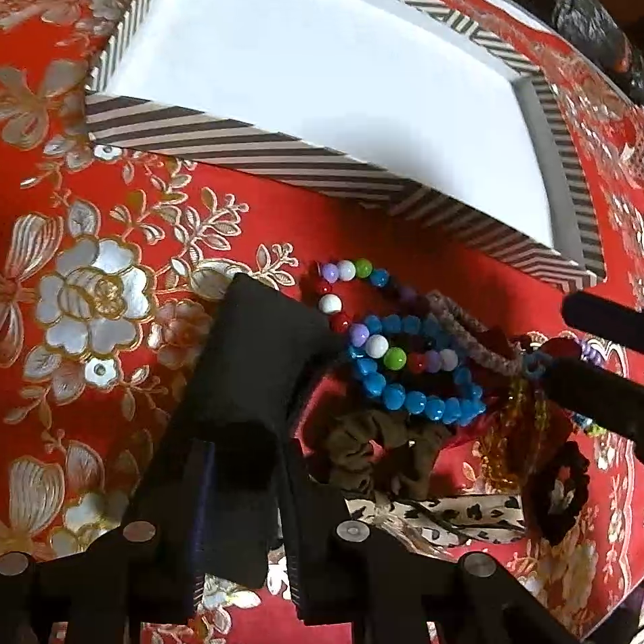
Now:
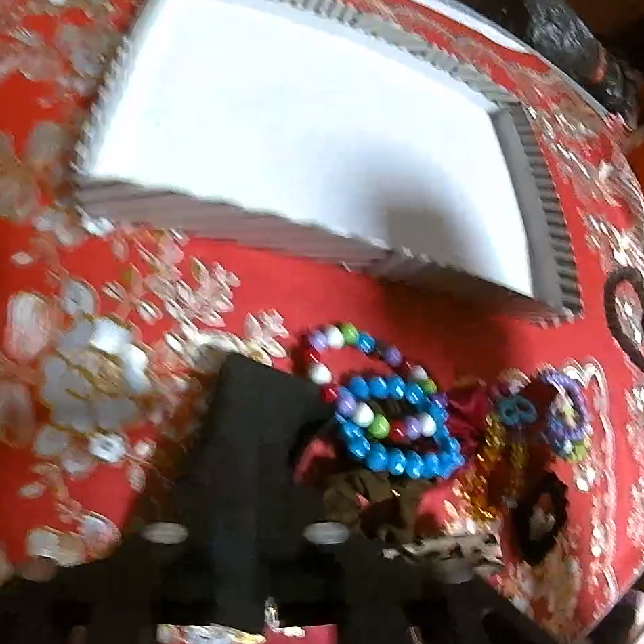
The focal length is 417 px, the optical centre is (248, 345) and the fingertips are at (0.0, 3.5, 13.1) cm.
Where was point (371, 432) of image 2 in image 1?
[386, 364]
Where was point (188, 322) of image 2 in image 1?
[194, 246]
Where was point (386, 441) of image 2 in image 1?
[403, 375]
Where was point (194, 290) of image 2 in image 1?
[202, 216]
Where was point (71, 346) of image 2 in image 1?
[70, 265]
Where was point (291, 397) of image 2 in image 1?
[299, 327]
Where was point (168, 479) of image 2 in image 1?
[163, 410]
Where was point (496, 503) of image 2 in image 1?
[517, 469]
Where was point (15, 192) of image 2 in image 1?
[26, 120]
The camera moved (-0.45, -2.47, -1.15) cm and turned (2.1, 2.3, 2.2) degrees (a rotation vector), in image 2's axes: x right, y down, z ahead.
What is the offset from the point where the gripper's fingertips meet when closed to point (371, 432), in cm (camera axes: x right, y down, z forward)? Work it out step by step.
Same point in image 1: (386, 364)
Lens distortion: small
Corrected for the turn = (386, 364) rotated by (-2.1, -2.3, -2.2) degrees = (369, 374)
Shift in y = 374 - 432 = -58 px
Pixels from centre = 374 - 345 = 29 px
Depth = (focal length · move down - pixels from centre · move ahead) / shift = (417 · (-2.47) - 29 · (-1.15)) / (-58) = (-1029.99 - (-33.35)) / (-58) = -996.64 / (-58) = 17.2 cm
Right of the camera ≈ 5.3 cm
Down from the camera ≈ 3.8 cm
Offset = (right, down, depth) - fingertips = (5.3, 3.8, 17.2) - (0.0, 3.5, 13.1) = (5.3, 0.3, 4.1) cm
Would closing now pinch that exact spot? no
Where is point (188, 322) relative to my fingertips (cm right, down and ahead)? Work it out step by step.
Same point in image 1: (194, 246)
Lens distortion: small
Corrected for the turn = (194, 246) rotated by (-2.1, -2.3, -2.2) degrees = (174, 264)
Shift in y = 264 - 322 = -58 px
Pixels from centre = 264 - 345 = -81 px
Depth = (focal length · move down - pixels from centre · move ahead) / shift = (417 · (-2.47) - (-81) · (-1.15)) / (-58) = (-1029.99 - 93.15) / (-58) = -1123.14 / (-58) = 19.4 cm
Right of the camera = (x - centre x) · depth / focal length = (188 - 248) · 19.4 / 417 = -2.8 cm
Down from the camera = (y - centre y) · depth / focal length = (322 - 345) · 19.4 / 417 = -1.1 cm
Offset = (right, down, depth) - fingertips = (-2.8, -1.1, 19.4) - (0.0, 3.5, 13.1) = (-2.8, -4.6, 6.3) cm
Would closing now pinch that exact spot? no
